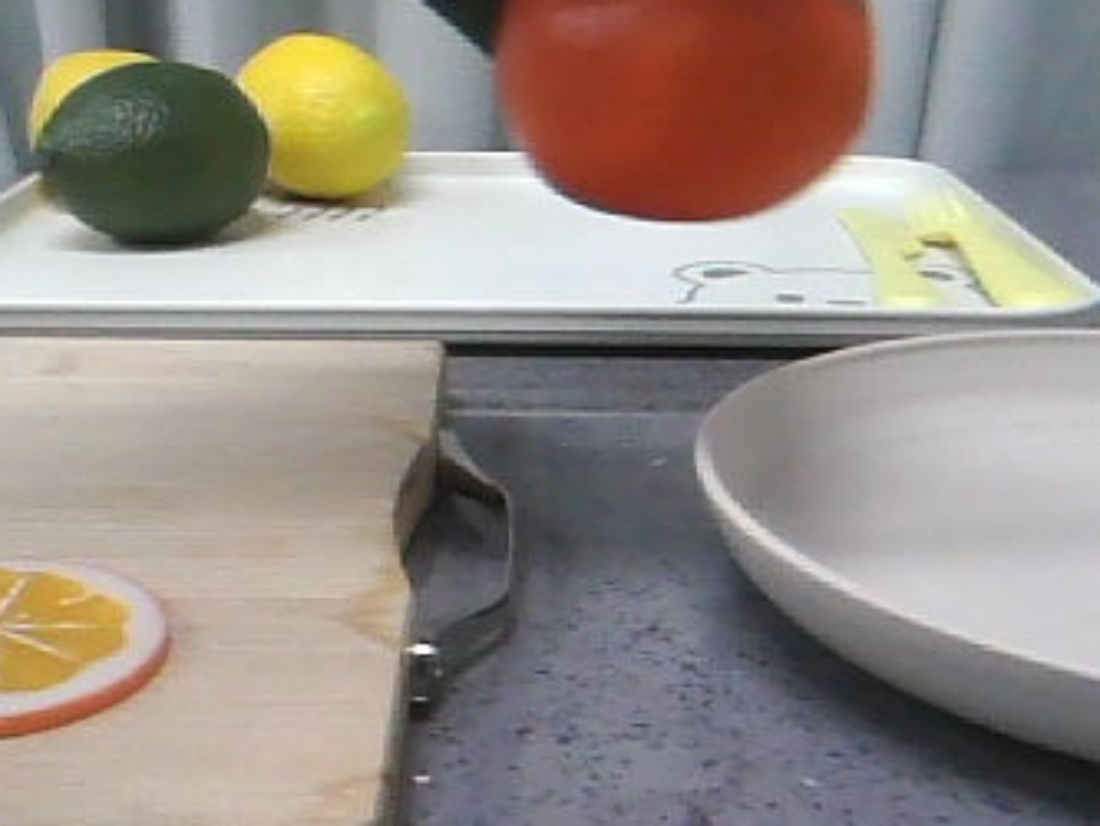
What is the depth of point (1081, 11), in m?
0.77
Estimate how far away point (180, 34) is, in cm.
75.8
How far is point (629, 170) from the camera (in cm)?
30.6
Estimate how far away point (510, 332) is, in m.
0.48
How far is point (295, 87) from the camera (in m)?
0.64
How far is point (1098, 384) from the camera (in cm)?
39.7
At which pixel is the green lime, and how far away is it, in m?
(133, 153), 0.565 m
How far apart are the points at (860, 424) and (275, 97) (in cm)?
35.2
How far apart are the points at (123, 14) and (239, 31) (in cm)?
11.7
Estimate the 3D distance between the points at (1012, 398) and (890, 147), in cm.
39.6
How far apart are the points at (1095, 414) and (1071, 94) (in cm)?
46.5
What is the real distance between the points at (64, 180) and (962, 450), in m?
0.34
